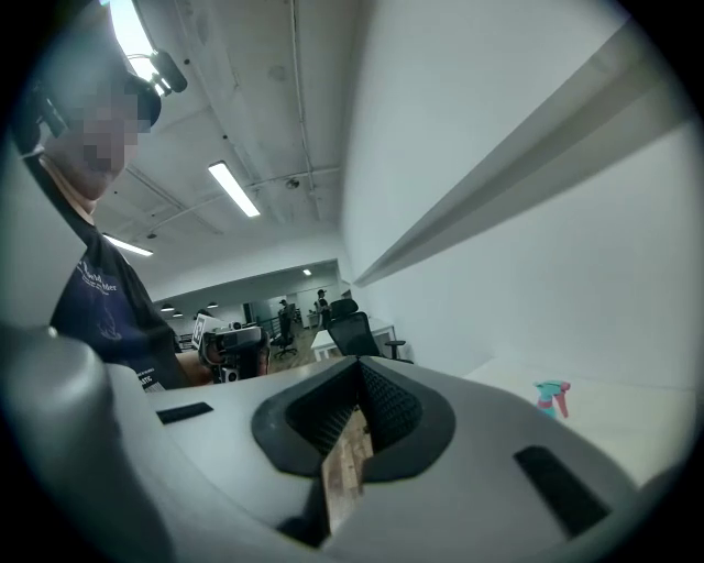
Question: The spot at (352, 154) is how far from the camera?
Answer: Its depth is about 149.2 centimetres.

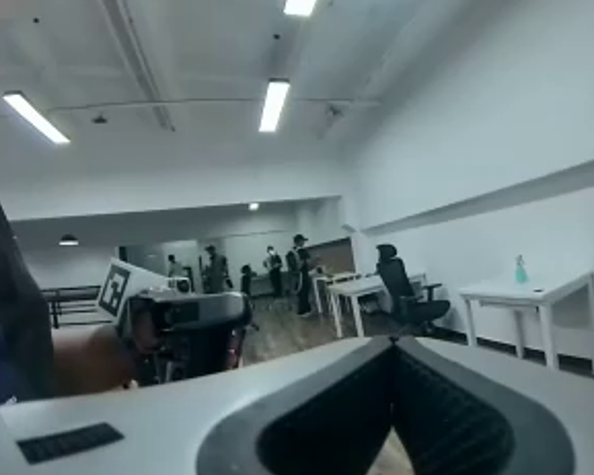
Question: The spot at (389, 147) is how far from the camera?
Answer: Its depth is about 368.3 centimetres.

